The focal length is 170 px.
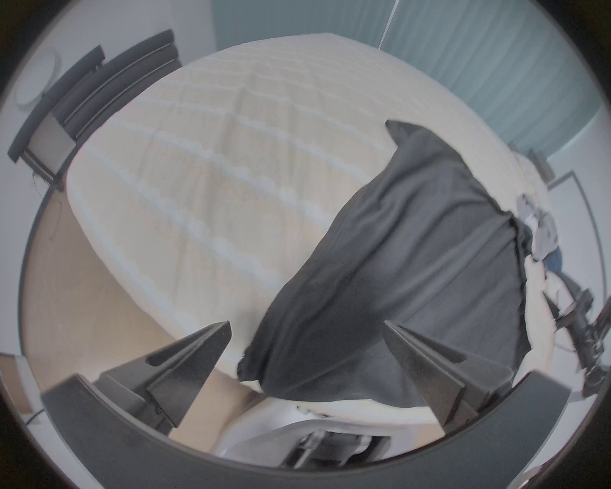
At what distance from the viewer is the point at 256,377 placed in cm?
11.4

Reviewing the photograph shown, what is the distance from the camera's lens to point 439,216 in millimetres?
182

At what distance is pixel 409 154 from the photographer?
199 millimetres

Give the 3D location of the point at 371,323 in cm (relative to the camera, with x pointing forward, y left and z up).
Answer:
(12.9, -5.8, -6.9)

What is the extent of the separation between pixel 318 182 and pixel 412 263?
0.13 m

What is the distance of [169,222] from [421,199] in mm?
291

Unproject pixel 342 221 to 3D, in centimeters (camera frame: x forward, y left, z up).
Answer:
(15.6, -3.6, 2.2)

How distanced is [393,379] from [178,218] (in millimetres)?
260

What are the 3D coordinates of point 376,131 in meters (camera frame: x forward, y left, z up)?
(0.215, -0.111, 0.176)

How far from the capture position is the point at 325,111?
0.21m

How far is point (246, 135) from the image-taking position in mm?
175

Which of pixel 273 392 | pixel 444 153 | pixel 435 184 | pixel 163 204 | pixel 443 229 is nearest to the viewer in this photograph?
pixel 273 392

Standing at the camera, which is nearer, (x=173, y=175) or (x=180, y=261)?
(x=180, y=261)

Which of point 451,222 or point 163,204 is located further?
point 451,222

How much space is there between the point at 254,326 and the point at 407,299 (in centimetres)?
14.5

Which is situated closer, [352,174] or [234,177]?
[234,177]

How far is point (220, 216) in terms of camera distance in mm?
143

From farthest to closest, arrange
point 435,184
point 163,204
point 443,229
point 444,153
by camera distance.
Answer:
point 444,153, point 435,184, point 443,229, point 163,204

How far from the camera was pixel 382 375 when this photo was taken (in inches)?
4.67

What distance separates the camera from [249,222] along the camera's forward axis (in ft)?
0.48

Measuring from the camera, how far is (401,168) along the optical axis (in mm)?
185

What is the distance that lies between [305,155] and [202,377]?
0.696 feet

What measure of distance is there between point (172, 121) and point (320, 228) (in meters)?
0.27
